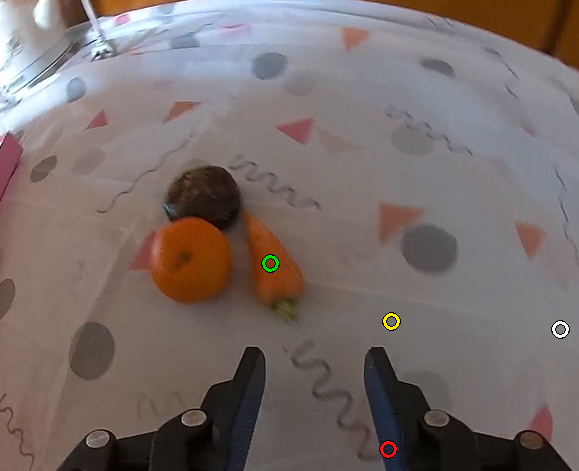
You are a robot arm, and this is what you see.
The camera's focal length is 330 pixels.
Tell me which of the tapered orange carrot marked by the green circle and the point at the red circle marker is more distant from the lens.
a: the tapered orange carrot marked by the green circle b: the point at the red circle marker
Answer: a: the tapered orange carrot marked by the green circle
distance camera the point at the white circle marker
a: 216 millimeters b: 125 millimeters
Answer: b: 125 millimeters
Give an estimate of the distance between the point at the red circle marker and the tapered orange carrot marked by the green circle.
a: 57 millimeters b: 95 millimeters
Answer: b: 95 millimeters
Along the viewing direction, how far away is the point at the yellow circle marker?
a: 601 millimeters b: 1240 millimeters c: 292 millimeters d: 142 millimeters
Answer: d: 142 millimeters
